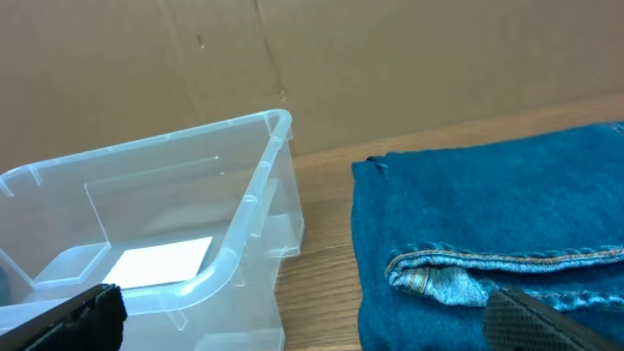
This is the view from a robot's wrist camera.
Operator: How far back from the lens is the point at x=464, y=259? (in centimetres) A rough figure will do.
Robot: 26 cm.
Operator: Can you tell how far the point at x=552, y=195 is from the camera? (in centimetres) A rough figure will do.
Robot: 32 cm.
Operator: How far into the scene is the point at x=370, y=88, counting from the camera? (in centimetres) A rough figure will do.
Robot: 60 cm.
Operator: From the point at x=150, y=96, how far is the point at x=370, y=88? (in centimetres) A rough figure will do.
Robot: 36 cm.
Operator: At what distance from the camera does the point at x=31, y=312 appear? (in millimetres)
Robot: 218 mm.
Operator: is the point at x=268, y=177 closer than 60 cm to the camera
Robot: Yep.
